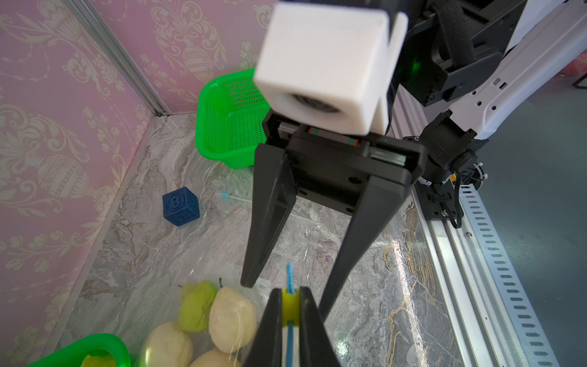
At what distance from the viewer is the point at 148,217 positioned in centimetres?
49.2

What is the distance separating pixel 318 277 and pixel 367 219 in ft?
1.050

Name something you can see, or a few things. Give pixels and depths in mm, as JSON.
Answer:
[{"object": "zip slider", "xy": [291, 305], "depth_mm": 89}]

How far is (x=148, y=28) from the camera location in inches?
20.49

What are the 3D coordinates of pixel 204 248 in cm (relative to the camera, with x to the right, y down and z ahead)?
(-18.5, 13.7, 44.1)

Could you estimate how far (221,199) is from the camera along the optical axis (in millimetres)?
494

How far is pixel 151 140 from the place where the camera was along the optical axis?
619 millimetres

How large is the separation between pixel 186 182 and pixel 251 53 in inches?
14.63

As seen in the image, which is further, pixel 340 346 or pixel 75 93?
pixel 75 93

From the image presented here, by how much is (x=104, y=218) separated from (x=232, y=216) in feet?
1.118

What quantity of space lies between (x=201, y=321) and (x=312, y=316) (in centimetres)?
34.4

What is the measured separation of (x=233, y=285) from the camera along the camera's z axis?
40.0 cm

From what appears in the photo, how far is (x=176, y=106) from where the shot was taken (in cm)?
71.6

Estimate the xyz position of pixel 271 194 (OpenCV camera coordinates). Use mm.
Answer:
(-12, 8, 125)

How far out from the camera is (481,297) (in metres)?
0.348

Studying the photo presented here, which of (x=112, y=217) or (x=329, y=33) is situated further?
(x=112, y=217)

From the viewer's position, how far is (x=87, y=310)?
40.6 cm

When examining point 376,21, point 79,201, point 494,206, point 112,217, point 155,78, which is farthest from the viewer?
point 155,78
